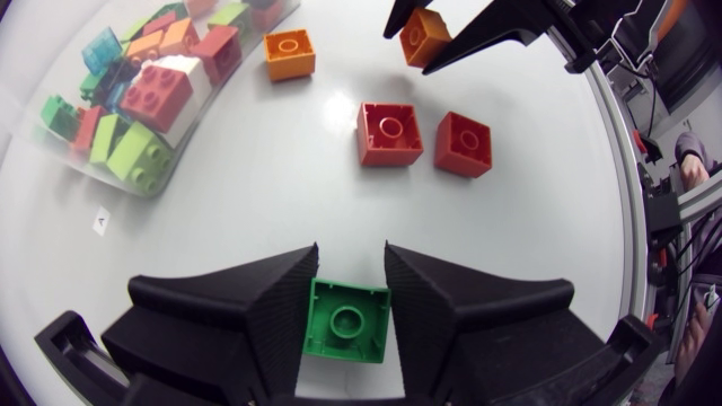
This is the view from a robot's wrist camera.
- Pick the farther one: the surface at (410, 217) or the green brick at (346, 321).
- The surface at (410, 217).
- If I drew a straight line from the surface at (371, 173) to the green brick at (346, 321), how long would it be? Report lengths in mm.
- Around 86 mm.
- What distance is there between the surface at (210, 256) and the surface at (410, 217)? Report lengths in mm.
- Around 114 mm.
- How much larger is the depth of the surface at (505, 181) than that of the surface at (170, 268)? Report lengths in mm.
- Around 51 mm.
